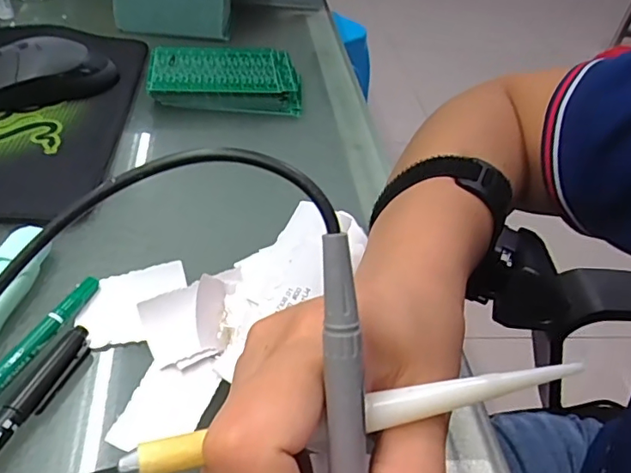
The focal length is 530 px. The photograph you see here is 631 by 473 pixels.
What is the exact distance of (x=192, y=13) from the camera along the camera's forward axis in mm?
491

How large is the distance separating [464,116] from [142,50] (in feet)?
0.98

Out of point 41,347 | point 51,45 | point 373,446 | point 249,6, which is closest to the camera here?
point 373,446

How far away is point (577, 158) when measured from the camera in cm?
29.9

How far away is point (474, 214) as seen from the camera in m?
0.26

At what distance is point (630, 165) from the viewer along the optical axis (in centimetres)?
27.8

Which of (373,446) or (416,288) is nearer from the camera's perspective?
(373,446)

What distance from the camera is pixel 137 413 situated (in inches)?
8.62

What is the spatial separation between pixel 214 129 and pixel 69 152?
10.3cm

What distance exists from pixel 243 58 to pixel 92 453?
334mm

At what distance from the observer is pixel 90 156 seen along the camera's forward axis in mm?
356

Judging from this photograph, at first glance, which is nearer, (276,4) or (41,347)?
(41,347)

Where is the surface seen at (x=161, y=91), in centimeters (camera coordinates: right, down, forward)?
(-11.9, -11.2, 40.4)

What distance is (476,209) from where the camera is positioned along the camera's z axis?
0.26 meters

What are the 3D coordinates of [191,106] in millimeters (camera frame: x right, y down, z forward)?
(-99, -103, 415)

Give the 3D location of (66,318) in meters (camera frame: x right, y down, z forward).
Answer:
(-0.120, 0.039, 0.250)

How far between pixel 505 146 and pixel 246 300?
186 mm

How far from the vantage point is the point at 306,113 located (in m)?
0.43

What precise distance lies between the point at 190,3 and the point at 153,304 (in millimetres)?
348

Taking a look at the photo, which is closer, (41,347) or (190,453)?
(190,453)

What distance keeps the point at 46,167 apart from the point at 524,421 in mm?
426

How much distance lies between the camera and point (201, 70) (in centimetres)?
42.5

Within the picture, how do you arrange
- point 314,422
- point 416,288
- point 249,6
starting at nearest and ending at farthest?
point 314,422 → point 416,288 → point 249,6
